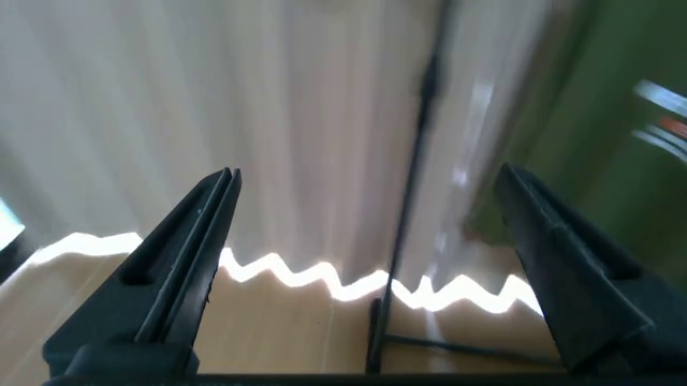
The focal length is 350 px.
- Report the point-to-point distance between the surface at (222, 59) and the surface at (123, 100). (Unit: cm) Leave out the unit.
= 29.3
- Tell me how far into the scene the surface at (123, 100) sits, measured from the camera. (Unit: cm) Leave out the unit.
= 78.4
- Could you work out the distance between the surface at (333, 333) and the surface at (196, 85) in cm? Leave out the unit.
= 74.7
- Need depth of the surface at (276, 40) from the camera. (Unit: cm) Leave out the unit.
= 62.5
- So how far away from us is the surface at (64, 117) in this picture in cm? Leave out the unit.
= 85.9
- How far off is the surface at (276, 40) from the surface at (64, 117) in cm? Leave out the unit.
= 63.1
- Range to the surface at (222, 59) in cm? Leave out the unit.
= 67.2
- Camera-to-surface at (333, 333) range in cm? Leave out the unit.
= 99.8
